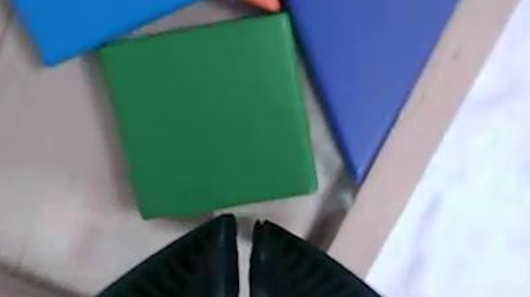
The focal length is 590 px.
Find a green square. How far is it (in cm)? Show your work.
Location: (209, 102)
Endpoints: (120, 135), (303, 100)
Size in the image = sqrt((303 - 120)**2 + (135 - 100)**2) = 186 px
Actual size ~ 3.4 cm
Depth = focal length * actual size / size in the image = 590 * 3.4 / 186 = 10.8 cm
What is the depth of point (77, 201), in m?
0.122
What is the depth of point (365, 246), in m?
0.117
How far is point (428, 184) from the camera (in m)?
0.120
